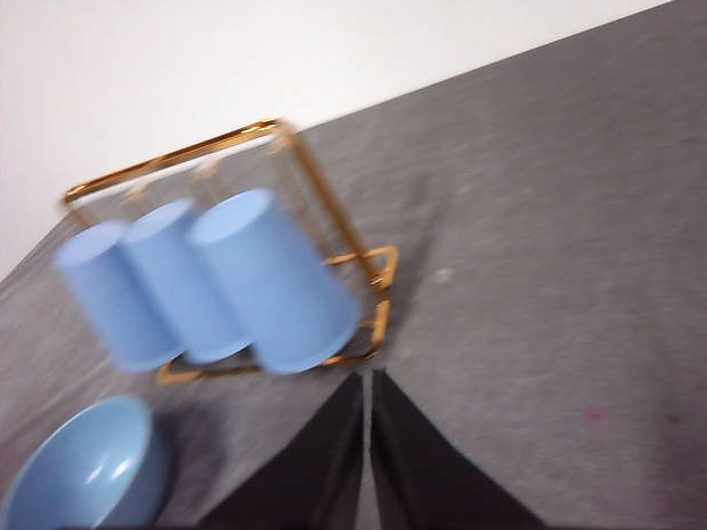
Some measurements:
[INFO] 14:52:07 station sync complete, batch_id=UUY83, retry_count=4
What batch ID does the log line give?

The batch ID is UUY83.

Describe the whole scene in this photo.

A gold-coloured wire rack holding light blue cups stands on a dark grey surface, with a blue bowl-like container in front of it. The view is tilted and somewhat blurry, with a pale wall behind and dark gripper fingers at the bottom edge.

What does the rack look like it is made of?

It looks like shiny metal wire.

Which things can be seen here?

Light blue cups, a gold-coloured wire rack, a blue bowl-like container, a grey surface, a pale wall and dark gripper fingers are in view.

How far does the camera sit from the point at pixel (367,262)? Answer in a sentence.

In camera coordinates, the point at pixel (367,262) has a depth of 16.0 inches.

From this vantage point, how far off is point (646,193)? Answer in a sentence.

In this image, the depth of point (646,193) is roughly 15.0 inches.

